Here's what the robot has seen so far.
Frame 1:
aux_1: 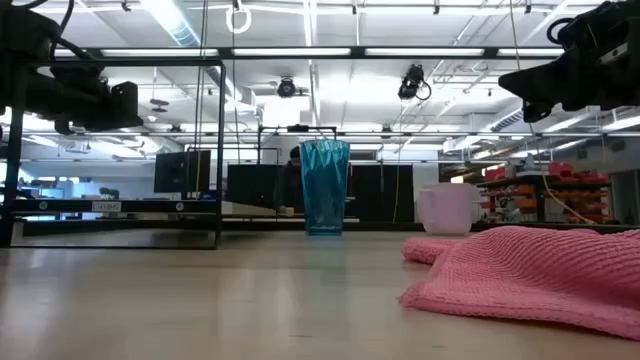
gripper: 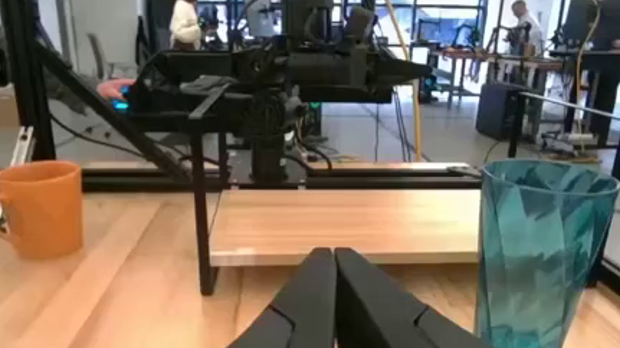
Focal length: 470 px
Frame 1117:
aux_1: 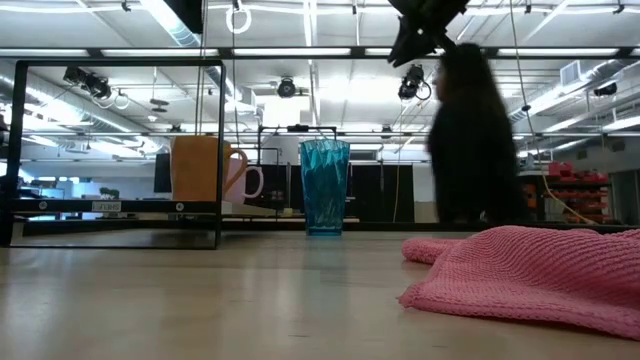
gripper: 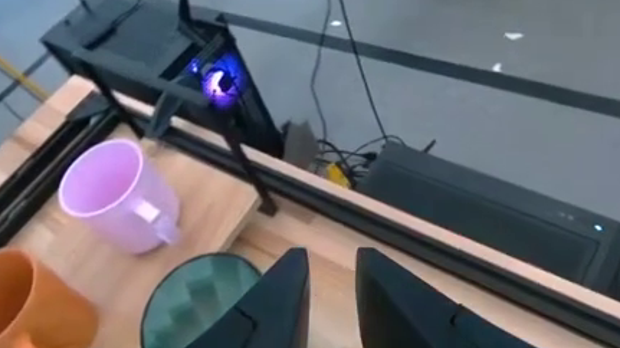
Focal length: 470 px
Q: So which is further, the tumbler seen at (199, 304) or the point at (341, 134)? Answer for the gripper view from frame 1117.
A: the point at (341, 134)
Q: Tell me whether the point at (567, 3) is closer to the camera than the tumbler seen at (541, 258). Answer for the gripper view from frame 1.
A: no
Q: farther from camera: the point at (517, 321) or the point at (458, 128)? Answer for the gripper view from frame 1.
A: I think the point at (458, 128).
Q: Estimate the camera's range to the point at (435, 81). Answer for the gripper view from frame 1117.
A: 70.1 inches, roughly.
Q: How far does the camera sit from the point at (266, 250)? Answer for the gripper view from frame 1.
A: The camera is 17.9 inches from the point at (266, 250).
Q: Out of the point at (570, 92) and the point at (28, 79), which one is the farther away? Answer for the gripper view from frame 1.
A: The more distant is the point at (570, 92).
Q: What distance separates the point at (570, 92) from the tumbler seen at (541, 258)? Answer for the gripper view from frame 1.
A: They're about 184.7 inches apart.
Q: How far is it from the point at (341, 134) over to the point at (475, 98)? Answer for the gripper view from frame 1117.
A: About 19.3 inches apart.
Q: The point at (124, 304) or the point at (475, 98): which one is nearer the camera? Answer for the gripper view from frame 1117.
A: The closer one is the point at (124, 304).
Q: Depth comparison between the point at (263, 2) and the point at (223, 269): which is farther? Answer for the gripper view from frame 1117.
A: The point at (263, 2) lies farther out.
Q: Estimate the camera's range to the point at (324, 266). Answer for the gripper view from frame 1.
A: The depth is 3.6 inches.
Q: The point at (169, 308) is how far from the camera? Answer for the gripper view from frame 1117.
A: About 12.0 inches from the camera.
